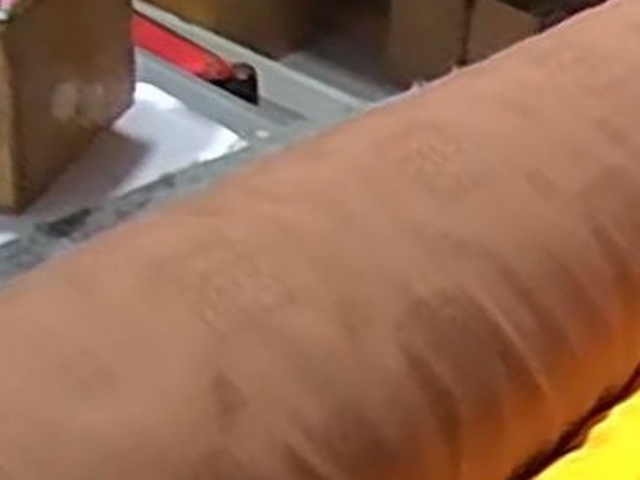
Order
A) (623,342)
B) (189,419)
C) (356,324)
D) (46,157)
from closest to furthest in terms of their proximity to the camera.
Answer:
(189,419) < (356,324) < (623,342) < (46,157)

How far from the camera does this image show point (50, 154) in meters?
0.617

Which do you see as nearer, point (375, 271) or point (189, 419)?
point (189, 419)

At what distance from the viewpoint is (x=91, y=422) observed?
297 mm

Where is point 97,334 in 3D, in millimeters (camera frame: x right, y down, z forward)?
(-53, 23, 319)

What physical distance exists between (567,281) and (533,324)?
2.2 centimetres

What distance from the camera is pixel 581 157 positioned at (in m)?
0.416

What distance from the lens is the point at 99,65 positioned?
71.9 cm

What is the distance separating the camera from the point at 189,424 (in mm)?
305

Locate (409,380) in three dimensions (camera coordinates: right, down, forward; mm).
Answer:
(23, 37, 344)

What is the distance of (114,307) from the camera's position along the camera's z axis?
0.328 m

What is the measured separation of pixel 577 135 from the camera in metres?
0.423

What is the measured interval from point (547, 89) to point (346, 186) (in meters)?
0.098

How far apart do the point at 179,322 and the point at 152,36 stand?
109.7cm

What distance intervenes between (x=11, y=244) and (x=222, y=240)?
21.9 cm

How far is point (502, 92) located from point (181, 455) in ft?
0.631

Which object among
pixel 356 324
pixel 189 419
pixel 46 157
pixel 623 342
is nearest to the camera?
pixel 189 419

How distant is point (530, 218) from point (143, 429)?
14.6cm

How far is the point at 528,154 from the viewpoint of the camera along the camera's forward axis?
0.406 metres

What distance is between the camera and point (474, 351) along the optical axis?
1.175 ft

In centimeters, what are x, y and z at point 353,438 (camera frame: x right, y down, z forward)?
(0.8, 4.9, 32.7)

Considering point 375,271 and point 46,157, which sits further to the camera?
point 46,157
